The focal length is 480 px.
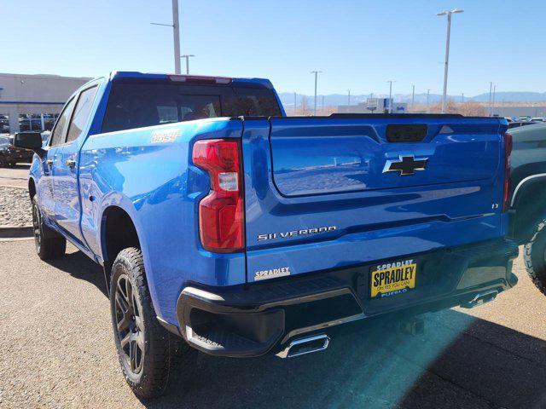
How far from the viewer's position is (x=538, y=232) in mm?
4422

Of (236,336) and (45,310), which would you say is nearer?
(236,336)

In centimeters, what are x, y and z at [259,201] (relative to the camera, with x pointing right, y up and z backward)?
(-6, 1, -222)

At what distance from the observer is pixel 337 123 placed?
2371 mm

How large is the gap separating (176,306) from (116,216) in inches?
47.9

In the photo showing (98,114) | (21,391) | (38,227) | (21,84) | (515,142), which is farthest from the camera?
(21,84)

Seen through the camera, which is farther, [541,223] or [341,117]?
[541,223]

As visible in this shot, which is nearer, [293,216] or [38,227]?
[293,216]

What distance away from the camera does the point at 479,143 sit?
114 inches

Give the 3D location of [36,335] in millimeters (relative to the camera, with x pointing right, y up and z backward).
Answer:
(-1953, -1080, -3943)

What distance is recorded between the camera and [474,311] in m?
4.34

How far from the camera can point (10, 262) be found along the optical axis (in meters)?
6.20

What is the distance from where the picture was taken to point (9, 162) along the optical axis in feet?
74.9

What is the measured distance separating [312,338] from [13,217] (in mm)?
8133

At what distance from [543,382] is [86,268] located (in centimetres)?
489

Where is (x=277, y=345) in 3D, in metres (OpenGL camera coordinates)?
(0.02, -0.67, -2.26)

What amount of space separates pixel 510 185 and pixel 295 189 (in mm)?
3117

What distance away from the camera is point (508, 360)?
3396 mm

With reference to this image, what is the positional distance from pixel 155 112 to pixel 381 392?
2.92m

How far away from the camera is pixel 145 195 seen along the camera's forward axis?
2652 mm

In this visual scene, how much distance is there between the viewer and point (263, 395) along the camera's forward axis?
300cm

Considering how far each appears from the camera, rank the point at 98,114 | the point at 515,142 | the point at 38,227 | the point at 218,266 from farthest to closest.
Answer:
the point at 38,227 → the point at 515,142 → the point at 98,114 → the point at 218,266

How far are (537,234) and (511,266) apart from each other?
5.34 ft
